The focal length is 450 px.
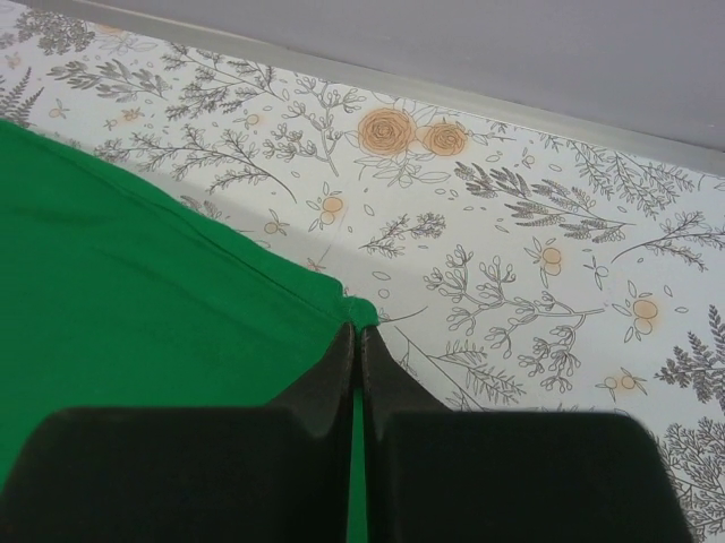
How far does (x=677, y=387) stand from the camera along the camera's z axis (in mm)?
232

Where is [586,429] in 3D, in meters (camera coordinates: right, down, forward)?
(0.017, 0.011, 0.033)

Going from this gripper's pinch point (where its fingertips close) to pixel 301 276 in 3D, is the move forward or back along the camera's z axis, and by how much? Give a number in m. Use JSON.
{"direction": "forward", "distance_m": 0.094}

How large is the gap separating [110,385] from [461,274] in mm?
214

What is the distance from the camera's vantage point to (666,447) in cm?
22.3

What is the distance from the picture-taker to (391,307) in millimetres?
261

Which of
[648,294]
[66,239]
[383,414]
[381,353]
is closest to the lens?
[383,414]

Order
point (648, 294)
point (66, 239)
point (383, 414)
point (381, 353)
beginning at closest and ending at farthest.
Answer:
point (383, 414), point (381, 353), point (648, 294), point (66, 239)

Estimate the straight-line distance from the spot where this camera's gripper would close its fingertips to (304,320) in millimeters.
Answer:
96

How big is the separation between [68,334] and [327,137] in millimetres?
205

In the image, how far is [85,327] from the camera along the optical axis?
263 mm

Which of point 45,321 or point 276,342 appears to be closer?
point 276,342

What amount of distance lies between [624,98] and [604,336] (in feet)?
0.52

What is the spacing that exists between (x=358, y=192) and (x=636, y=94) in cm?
18.8

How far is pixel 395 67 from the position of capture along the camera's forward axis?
0.33 metres

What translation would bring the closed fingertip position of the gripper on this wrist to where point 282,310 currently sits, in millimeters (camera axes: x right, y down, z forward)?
(-42, -1, 94)

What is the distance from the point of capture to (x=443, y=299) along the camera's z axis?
0.26 m

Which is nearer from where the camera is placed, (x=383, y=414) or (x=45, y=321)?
(x=383, y=414)

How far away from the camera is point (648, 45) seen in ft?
0.82

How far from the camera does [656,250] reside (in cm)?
25.8

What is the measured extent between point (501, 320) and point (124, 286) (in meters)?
0.22

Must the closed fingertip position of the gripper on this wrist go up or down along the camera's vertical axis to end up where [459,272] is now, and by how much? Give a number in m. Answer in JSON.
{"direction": "up", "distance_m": 0.022}

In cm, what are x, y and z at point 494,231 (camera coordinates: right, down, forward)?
(8.0, -2.8, 27.1)

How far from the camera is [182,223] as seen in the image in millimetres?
265

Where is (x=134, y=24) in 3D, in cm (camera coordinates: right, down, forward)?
(-19.0, -21.0, 36.6)

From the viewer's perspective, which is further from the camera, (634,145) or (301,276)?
(634,145)

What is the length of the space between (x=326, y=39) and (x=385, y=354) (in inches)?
11.72
